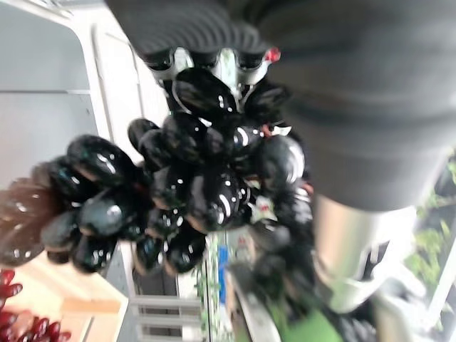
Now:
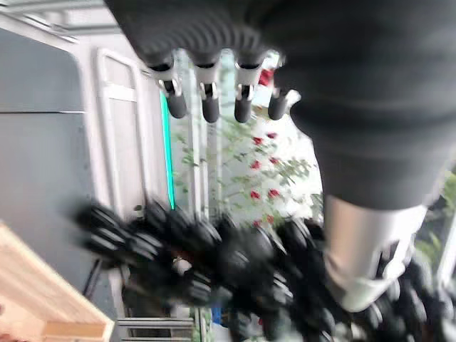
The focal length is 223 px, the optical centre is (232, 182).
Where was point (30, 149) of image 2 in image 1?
[38, 130]
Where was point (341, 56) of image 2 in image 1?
on the gripper
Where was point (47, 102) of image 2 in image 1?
[51, 81]
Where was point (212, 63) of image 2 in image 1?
on the gripper
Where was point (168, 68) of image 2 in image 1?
on the gripper
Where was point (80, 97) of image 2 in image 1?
[84, 75]
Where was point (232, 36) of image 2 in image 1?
on the gripper
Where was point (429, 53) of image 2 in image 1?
on the gripper
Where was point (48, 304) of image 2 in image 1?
[65, 282]
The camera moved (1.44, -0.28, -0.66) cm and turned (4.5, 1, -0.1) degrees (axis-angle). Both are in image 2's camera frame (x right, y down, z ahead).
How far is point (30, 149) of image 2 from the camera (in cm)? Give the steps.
Same point in image 1: (38, 130)
Lens distortion: small
With the camera's turn undone = (38, 130) rotated by (-4.5, -1, 0.1) degrees = (34, 147)
Parallax in x = 34 - 30 = 4 px, too small to triangulate
Estimated depth ~ 47.9 cm
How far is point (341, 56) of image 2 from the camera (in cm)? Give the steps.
Same point in image 1: it moves with the camera, so can't triangulate
Estimated depth ~ 5.0 cm
